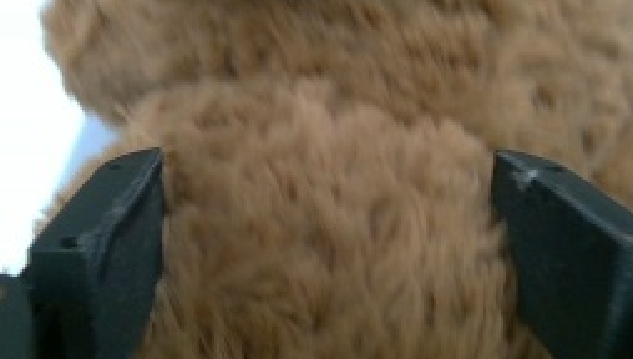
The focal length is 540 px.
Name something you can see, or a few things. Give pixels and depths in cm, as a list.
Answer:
- teddy bear (350, 100): 11.4 cm

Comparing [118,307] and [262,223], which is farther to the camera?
[262,223]

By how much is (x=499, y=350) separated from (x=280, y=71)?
0.230ft

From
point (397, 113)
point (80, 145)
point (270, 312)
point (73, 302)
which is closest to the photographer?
point (73, 302)

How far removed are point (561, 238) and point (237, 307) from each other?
0.172 feet

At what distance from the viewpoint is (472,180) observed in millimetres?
103

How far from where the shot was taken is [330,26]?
122mm

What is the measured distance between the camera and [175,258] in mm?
96

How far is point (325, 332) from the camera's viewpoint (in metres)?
0.092

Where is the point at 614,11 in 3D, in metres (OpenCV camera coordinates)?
(0.071, -0.040, 0.132)

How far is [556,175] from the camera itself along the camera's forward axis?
0.300 ft

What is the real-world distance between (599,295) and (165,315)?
6.7 centimetres

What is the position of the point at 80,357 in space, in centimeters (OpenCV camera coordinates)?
(-3.0, 2.3, 6.8)

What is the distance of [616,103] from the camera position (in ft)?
0.420

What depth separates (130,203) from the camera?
0.262ft

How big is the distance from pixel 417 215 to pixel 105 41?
9.5 centimetres

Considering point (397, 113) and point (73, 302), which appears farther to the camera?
point (397, 113)

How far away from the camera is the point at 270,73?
0.120 m
